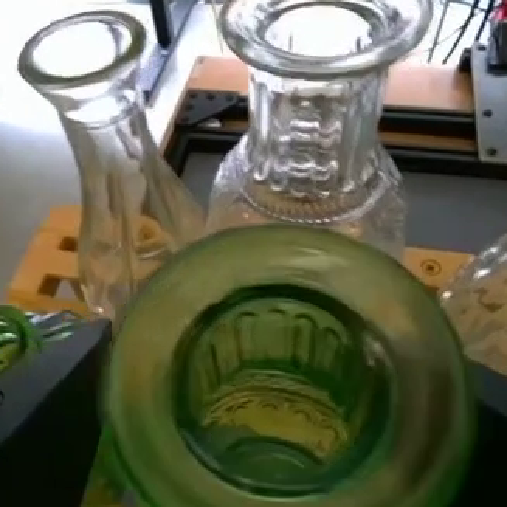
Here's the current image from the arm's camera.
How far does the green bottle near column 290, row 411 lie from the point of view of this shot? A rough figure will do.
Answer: approx. 0.08 m
